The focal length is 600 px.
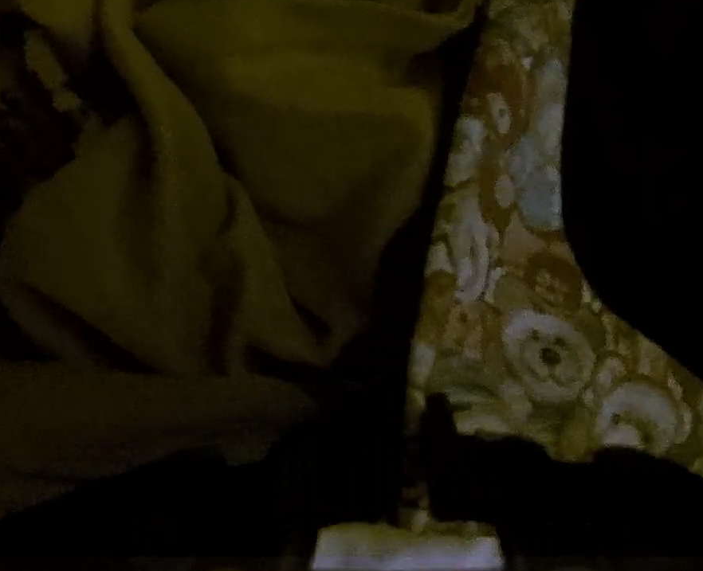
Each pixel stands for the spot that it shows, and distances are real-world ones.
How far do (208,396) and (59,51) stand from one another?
10.1 centimetres

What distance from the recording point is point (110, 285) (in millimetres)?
132

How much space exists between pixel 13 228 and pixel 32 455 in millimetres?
56

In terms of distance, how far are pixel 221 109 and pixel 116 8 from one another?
0.043 metres

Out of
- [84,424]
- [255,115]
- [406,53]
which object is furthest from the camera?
[406,53]

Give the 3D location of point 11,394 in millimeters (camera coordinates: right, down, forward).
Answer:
(-84, 27, 127)

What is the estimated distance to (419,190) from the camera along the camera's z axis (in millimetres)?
177

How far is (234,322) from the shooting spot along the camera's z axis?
0.495ft

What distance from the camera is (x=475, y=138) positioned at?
0.183 m

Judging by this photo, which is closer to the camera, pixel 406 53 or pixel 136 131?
pixel 136 131

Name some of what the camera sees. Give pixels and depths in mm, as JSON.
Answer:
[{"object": "crumpled olive printed T-shirt", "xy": [246, 107], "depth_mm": 156}, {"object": "teddy-bear patterned cloth", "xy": [518, 228], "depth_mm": 197}]

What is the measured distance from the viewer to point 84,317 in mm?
131

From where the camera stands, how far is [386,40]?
0.179 m

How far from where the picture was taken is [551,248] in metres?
0.203

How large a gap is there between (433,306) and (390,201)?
3.4 cm

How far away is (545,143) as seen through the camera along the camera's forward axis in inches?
8.11

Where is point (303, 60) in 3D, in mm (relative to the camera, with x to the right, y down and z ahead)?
(-15, -65, 162)
